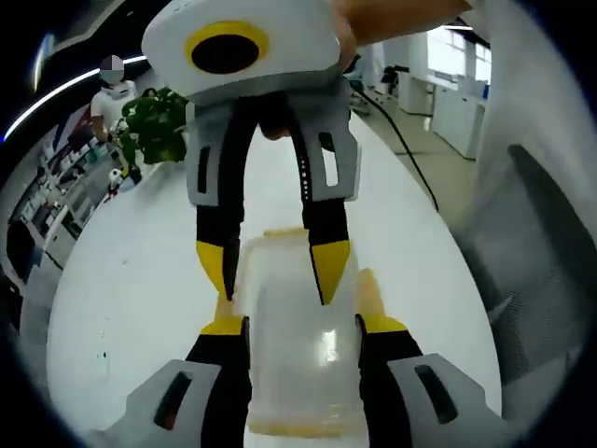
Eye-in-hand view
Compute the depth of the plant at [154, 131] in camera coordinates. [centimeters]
Its depth is about 35.6 centimeters.
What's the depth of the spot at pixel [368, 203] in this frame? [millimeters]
Close to 305 millimeters.
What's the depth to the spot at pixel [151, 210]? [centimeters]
Close to 39.2 centimeters.
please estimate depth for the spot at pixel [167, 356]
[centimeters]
16.8 centimeters, roughly.
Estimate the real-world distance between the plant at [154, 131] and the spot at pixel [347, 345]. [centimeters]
roughly 58.9 centimeters
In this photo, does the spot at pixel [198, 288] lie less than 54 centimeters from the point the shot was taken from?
Yep.
